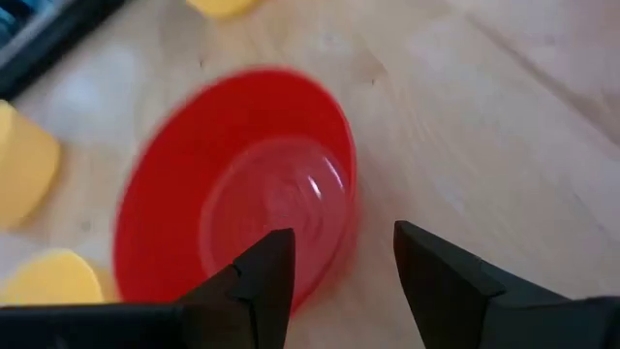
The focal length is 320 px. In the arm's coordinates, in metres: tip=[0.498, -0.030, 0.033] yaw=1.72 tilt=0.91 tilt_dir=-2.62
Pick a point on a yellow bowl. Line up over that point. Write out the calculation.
Yellow bowl: pixel (56, 279)
Where the gripper would land: (371, 254)
Error right in the image ≈ -0.167 m
Error up in the image ≈ -0.005 m
Image right, in the arm's axes = (cos(yaw), sin(yaw)) = (cos(1.72), sin(1.72)) = (-0.149, 0.989)
Image up, in the arm's axes = (-sin(yaw), cos(yaw)) = (-0.989, -0.149)
Move = error right * image right + error up * image up = -0.167 * (-0.149, 0.989) + (-0.005) * (-0.989, -0.149) = (0.030, -0.164) m
New position = tip + move = (0.498, -0.030) + (0.030, -0.164) = (0.528, -0.194) m
Distance to move = sqrt(0.030^2 + (-0.164)^2) = 0.167 m
Lined up before moving (within 0.02 m)? 0.167 >= 0.02, so no
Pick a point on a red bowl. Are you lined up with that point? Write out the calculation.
Red bowl: pixel (265, 107)
Where the gripper would land: (371, 254)
Error right in the image ≈ -0.041 m
Error up in the image ≈ 0.073 m
Image right, in the arm's axes = (cos(yaw), sin(yaw)) = (cos(1.72), sin(1.72)) = (-0.149, 0.989)
Image up, in the arm's axes = (-sin(yaw), cos(yaw)) = (-0.989, -0.149)
Move = error right * image right + error up * image up = -0.041 * (-0.149, 0.989) + 0.073 * (-0.989, -0.149) = (-0.066, -0.051) m
New position = tip + move = (0.498, -0.030) + (-0.066, -0.051) = (0.432, -0.081) m
Distance to move = sqrt((-0.066)^2 + (-0.051)^2) = 0.083 m
Lined up (within 0.02 m)? 0.083 >= 0.02, so no
